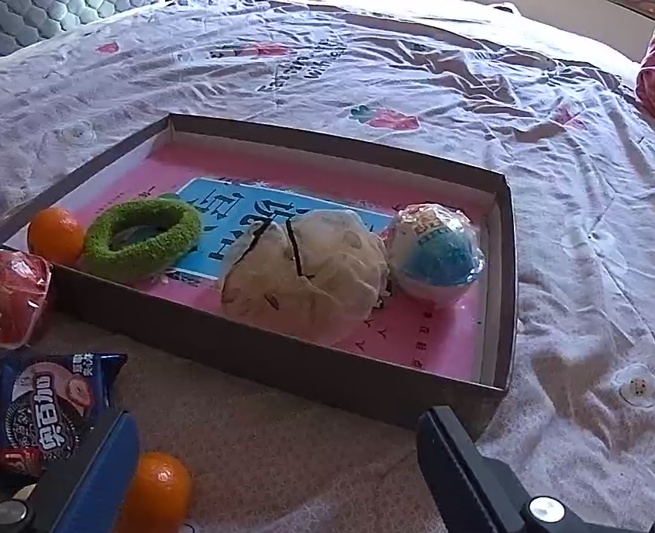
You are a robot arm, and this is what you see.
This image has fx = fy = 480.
distance between the blue snack packet at (57,413) and the blue-and-white wrapped ball at (437,254): 19 cm
the red-and-white wrapped ball at (7,297) range from camera: 19 cm
camera range to the blue snack packet at (57,413): 17 cm
measured depth of the blue-and-white wrapped ball at (437,254): 24 cm
far object the surface at (142,188) vs the surface at (419,388): The surface at (142,188)
spatial distance the surface at (211,250) to the red-and-white wrapped ball at (7,297): 13 cm
the surface at (313,243) distance from viewpoint: 23 cm
spatial distance the surface at (317,519) to the surface at (505,256): 19 cm
